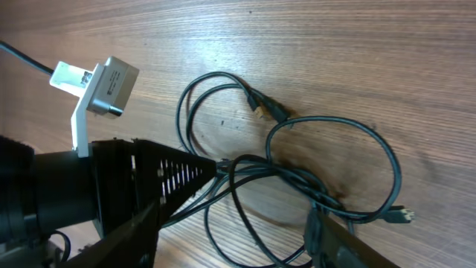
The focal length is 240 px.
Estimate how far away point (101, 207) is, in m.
0.16
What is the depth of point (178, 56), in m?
0.37
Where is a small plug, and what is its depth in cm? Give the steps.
Position in the image: (399, 215)
Opposite edges: (384, 214), (414, 214)
Size in pixels = 414 - 384 = 30 px
Real size ≈ 2.9 cm
Distance from the camera = focal length * real size / size in pixels = 240 * 2.9 / 30 = 23.2 cm
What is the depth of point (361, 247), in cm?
6.4
